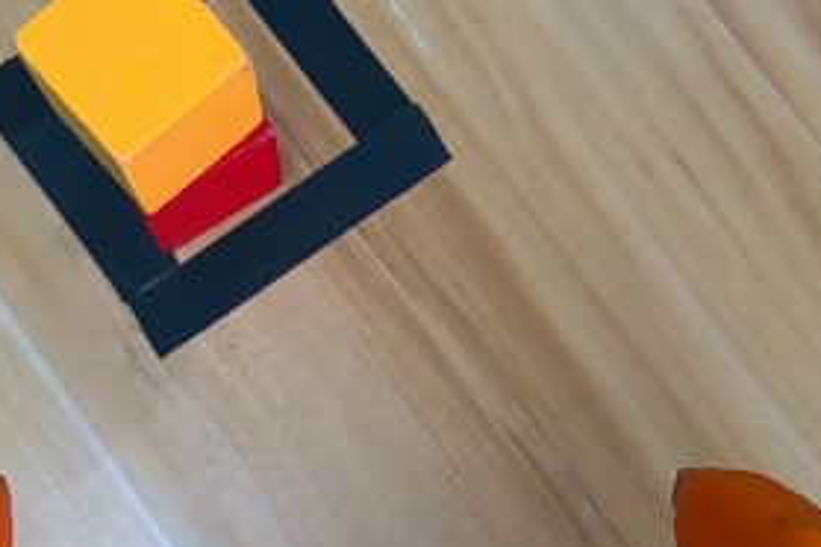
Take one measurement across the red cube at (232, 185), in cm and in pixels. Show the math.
Physical size ≈ 4.3 cm
Edge pixels: (161, 244), (279, 147)
Size in the image = √((279 - 161)² + (244 - 147)²) = 153 px
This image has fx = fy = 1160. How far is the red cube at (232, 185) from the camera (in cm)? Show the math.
Depth = focal length × physical size / size in the image = 1160 × 4.3 / 153 = 32.6 cm
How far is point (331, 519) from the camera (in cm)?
32.4
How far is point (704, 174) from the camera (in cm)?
33.0
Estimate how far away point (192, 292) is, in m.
0.33
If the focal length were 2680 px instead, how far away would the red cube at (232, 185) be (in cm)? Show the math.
Depth = focal length × physical size / size in the image = 2680 × 4.3 / 153 = 75.3 cm
